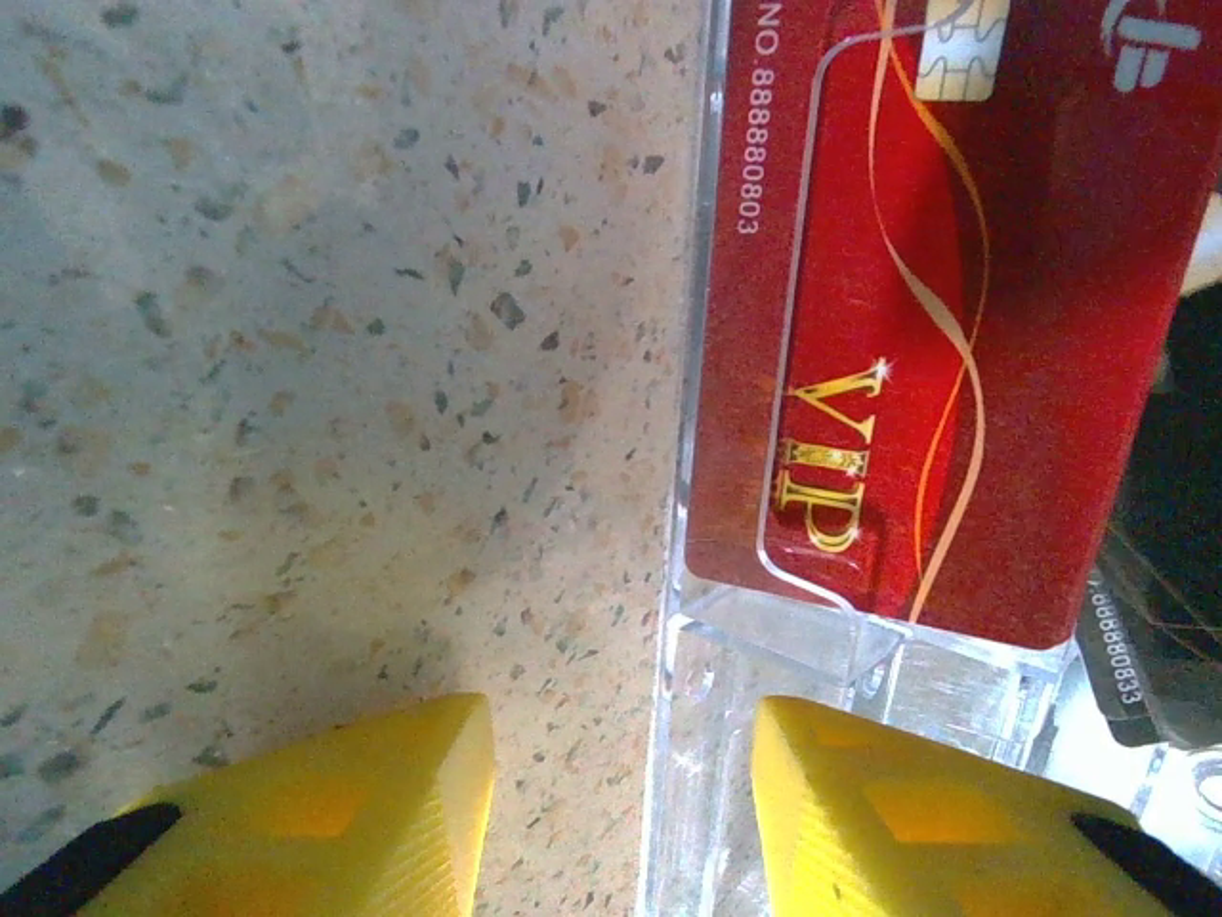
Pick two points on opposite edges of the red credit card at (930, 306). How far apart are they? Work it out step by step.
True span ~ 5.1 cm
Opposite edges: (709, 288), (1166, 327)
Apparent span = sqrt((1166 - 709)**2 + (327 - 288)**2) = 459 px
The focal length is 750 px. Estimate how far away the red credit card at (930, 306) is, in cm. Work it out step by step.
Distance from the camera = focal length * true span / apparent span = 750 * 5.1 / 459 = 8.3 cm
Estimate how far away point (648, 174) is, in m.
0.093
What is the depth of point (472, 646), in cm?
9.4
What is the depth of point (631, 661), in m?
0.122
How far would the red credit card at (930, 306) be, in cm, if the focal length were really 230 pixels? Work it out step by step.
Distance from the camera = focal length * true span / apparent span = 230 * 5.1 / 459 = 2.6 cm
